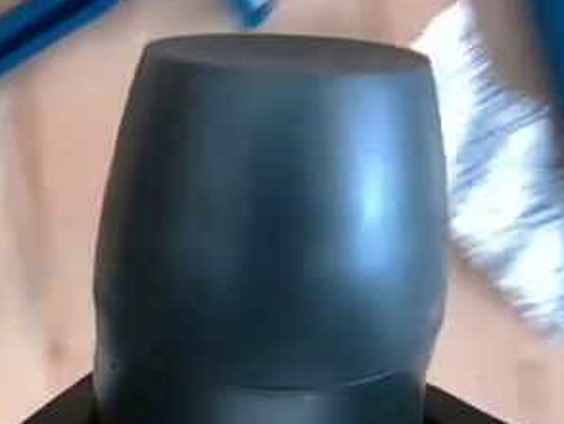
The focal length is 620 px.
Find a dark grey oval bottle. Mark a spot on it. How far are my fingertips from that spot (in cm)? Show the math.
Where the fingertips would meet: at (253, 392), depth ≈ 10.9 cm
Dark grey oval bottle: at (271, 254), depth ≈ 6.6 cm
Forward = object depth − fingertip depth = 6.6 − 10.9 = -4.3 cm
Right of the fingertips ≈ -0.2 cm
Down from the fingertips ≈ -2.2 cm
Distance = √(forward² + right² + down²) = √((-4.3)² + (-0.2)² + (-2.2)²) = 4.8 cm
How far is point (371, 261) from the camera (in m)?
0.068
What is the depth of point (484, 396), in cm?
16.2
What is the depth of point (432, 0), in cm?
12.8
